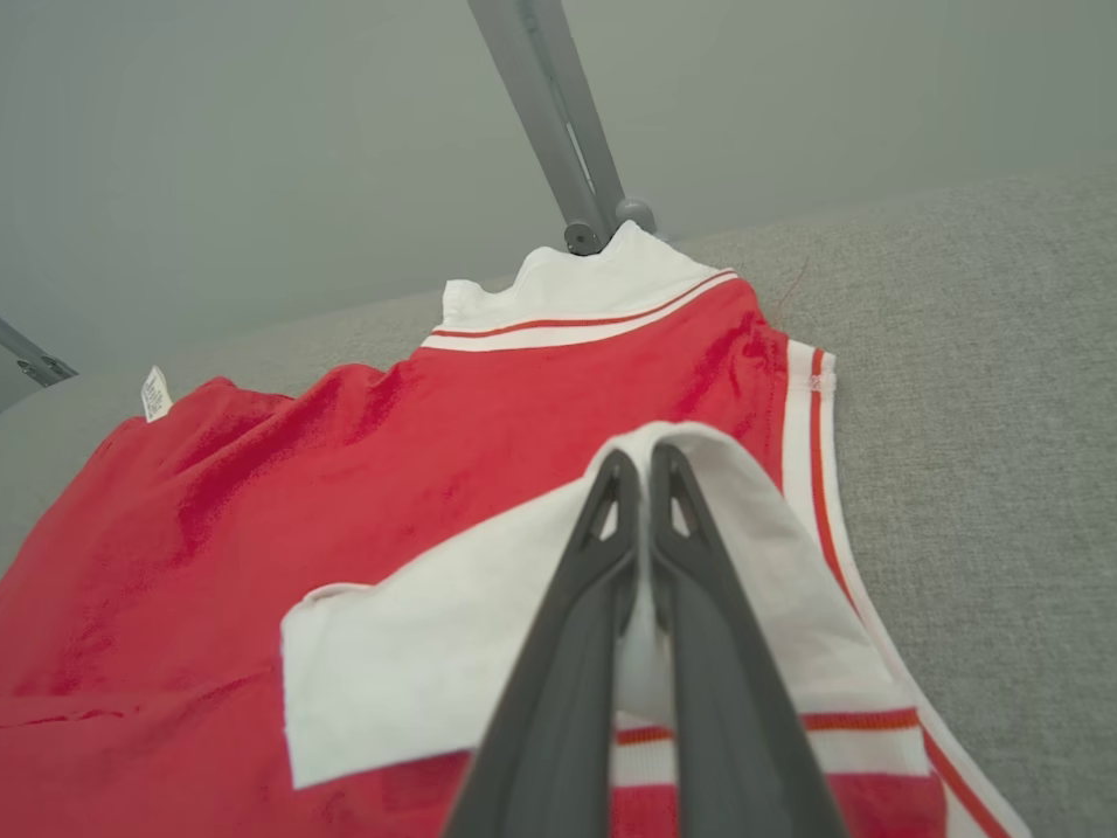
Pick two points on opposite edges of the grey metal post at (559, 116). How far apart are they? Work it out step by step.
True size ≈ 6.7 cm
Endpoints: (524, 131), (594, 103)
Size in the image = √((594 − 524)² + (131 − 103)²) = 75 px
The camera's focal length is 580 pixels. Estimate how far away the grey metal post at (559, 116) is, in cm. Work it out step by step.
Depth = focal length × true size ÷ size in the image = 580 × 6.7 ÷ 75 = 51.8 cm
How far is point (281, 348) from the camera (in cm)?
36.0
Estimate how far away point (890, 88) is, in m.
0.465
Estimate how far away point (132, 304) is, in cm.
73.1
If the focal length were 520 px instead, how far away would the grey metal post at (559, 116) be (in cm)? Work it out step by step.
Depth = focal length × true size ÷ size in the image = 520 × 6.7 ÷ 75 = 46.5 cm
